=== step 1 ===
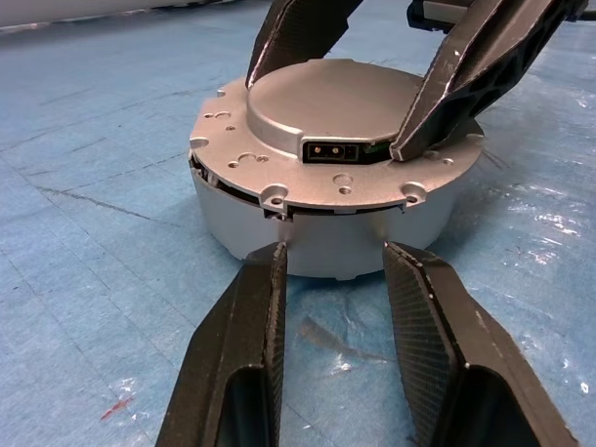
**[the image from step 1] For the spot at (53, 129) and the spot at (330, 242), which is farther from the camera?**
the spot at (53, 129)

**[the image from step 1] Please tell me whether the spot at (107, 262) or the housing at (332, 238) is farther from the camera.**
the spot at (107, 262)

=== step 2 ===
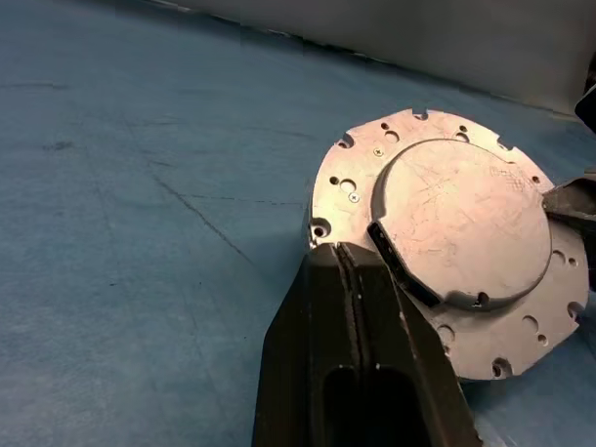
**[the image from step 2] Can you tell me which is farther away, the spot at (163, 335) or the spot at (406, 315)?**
the spot at (163, 335)

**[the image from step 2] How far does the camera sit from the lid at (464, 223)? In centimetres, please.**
11.6cm

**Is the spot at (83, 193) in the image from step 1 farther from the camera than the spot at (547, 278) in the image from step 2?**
yes

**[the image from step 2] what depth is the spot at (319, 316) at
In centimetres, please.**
6.6cm

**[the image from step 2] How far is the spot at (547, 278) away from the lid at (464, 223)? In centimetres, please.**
3.4cm

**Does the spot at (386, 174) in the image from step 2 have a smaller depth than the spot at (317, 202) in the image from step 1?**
no

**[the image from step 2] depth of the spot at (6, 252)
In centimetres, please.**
11.2cm

